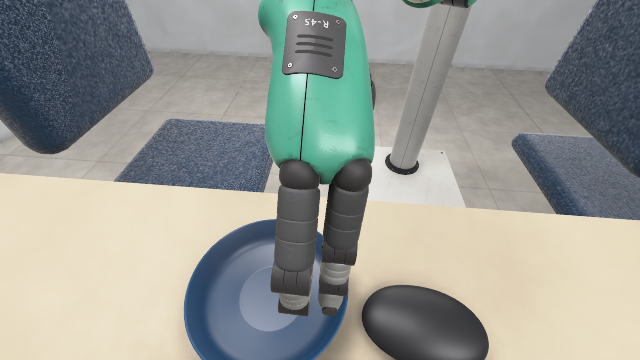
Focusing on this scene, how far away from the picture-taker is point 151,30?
110.47 inches

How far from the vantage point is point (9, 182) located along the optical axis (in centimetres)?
56.8

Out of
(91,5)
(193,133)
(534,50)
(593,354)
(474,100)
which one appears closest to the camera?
(593,354)

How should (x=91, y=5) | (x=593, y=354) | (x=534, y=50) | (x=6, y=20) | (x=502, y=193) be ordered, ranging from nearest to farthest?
1. (x=593, y=354)
2. (x=6, y=20)
3. (x=91, y=5)
4. (x=502, y=193)
5. (x=534, y=50)

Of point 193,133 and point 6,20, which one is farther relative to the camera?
point 193,133

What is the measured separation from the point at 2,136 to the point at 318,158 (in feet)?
8.953

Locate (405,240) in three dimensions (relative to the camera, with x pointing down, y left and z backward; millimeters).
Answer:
(108, -153, -485)

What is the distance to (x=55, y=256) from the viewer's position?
45.2 centimetres

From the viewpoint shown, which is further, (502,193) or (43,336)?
(502,193)

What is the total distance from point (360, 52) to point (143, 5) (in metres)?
3.443

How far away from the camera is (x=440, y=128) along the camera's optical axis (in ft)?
6.654

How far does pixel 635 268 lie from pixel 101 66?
48.23 inches

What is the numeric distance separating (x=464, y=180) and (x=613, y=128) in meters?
1.000

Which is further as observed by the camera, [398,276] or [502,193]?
[502,193]

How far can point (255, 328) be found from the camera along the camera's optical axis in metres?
0.375

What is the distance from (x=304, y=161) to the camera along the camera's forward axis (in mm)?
142

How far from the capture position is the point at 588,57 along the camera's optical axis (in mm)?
748

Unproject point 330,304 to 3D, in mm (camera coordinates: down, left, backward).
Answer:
(90, -8, -196)

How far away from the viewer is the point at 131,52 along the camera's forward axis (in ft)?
2.696

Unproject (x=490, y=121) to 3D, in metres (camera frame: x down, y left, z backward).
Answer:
(-0.453, -1.321, -2.106)

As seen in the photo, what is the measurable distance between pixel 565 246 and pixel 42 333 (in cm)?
82.8

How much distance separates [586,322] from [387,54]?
283.0 centimetres

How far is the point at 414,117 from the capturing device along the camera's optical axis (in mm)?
1054
